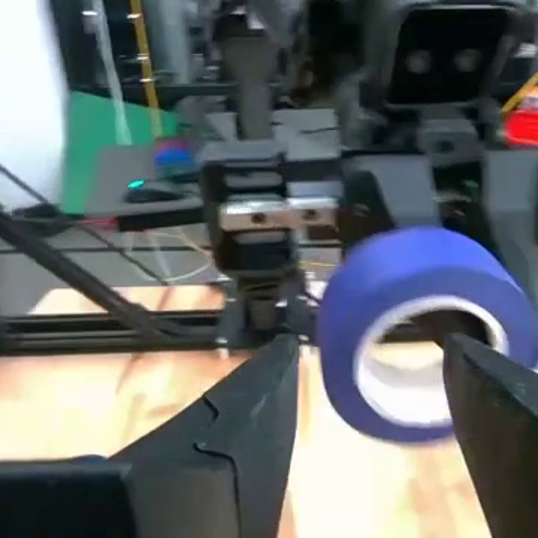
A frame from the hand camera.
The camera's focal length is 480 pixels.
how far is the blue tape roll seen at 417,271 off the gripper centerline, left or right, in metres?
Looks like 0.011 metres to the right.
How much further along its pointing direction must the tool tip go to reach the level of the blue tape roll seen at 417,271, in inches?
That'd be 0.7 inches.
